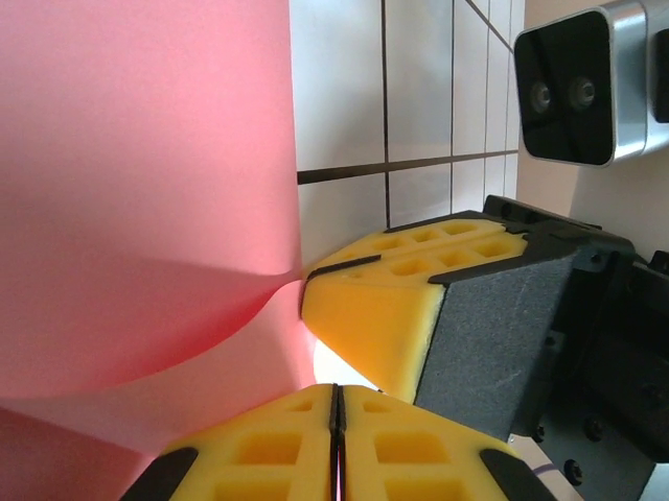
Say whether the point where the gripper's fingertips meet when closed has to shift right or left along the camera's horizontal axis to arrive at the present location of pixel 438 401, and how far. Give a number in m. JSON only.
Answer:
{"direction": "right", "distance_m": 0.026}

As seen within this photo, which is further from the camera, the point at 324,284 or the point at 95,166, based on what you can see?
the point at 324,284

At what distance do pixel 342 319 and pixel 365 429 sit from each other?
45 mm

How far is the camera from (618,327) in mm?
116

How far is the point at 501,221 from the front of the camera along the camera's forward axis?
13.8cm

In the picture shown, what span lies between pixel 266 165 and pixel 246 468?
0.246ft

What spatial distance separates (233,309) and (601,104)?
11.3 cm

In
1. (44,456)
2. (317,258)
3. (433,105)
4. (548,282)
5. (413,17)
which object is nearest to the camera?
(44,456)

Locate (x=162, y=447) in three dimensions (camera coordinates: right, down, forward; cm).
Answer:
(-3.7, 4.2, 8.9)

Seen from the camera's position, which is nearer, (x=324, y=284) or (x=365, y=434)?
(x=365, y=434)

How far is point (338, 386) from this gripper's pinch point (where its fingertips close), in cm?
0.8

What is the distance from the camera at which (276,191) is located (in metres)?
0.115

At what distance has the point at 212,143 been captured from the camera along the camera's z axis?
3.71 inches

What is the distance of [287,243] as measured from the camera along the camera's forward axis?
0.122 m

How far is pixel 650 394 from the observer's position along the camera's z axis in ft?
0.334

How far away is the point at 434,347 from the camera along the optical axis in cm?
10.2

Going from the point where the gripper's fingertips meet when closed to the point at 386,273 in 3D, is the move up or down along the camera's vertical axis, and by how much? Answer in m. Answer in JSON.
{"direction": "up", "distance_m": 0.028}

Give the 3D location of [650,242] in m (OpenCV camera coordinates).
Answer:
(0.094, -0.003, 0.121)

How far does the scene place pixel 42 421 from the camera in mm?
68

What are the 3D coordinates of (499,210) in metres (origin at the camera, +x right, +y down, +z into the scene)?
(0.066, -0.017, 0.164)

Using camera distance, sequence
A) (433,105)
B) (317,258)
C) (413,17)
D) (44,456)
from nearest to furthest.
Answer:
(44,456), (317,258), (413,17), (433,105)

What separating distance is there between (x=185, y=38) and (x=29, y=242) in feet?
0.168

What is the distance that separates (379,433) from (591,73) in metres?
0.109

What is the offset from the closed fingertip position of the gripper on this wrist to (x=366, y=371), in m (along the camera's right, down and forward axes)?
(0.008, -0.003, 0.017)

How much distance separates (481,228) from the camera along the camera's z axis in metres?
0.132

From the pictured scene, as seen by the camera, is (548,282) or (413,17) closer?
(548,282)

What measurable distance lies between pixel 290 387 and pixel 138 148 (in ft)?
0.270
